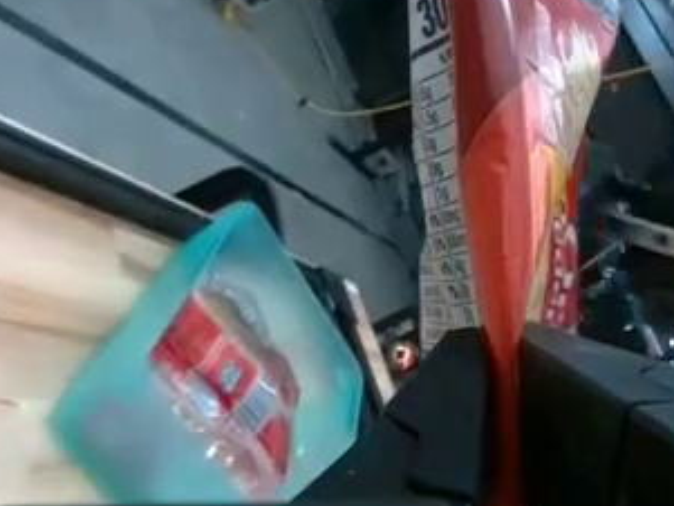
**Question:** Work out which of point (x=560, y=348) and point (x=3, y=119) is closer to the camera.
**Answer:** Point (x=560, y=348)

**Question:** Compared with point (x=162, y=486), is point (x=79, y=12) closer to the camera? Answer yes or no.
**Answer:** No

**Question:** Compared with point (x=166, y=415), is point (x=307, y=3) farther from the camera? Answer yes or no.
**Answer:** Yes

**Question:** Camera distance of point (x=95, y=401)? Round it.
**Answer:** 39 cm

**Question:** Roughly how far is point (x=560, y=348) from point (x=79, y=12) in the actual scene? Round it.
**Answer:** 276 cm

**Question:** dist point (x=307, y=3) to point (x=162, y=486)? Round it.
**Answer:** 554 cm

